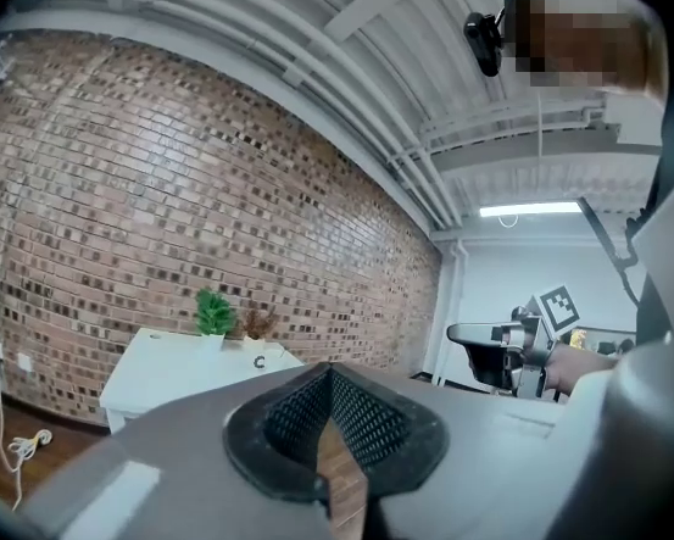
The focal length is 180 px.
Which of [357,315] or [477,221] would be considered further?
[477,221]

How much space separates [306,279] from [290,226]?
384 millimetres

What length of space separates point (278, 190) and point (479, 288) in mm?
3211

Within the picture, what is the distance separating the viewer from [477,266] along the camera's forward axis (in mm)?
2722

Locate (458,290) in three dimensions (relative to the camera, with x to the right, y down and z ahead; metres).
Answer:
(2.045, 0.329, 2.790)

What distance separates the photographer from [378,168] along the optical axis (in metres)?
1.804

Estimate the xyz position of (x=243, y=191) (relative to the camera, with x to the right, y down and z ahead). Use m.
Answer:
(-0.535, -0.458, 0.947)

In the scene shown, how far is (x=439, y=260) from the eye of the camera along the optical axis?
10.493 ft

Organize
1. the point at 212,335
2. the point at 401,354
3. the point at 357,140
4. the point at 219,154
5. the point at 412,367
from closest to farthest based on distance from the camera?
the point at 212,335, the point at 219,154, the point at 357,140, the point at 401,354, the point at 412,367

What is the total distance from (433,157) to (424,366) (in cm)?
333.2

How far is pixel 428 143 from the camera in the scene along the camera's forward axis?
4.954 feet

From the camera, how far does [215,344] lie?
0.684 m

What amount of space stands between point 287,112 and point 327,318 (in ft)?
5.234

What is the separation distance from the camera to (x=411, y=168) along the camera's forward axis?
5.308ft

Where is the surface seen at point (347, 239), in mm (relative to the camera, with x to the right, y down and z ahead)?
(93, -256, 1533)

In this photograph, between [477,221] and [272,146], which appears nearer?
[272,146]

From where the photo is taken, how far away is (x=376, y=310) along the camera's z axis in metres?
1.852

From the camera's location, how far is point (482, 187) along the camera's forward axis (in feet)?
6.698

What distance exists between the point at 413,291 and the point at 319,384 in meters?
2.613

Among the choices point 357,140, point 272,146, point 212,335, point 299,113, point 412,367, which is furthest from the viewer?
point 412,367

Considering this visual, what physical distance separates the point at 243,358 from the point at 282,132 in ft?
4.651

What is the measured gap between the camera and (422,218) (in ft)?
8.426
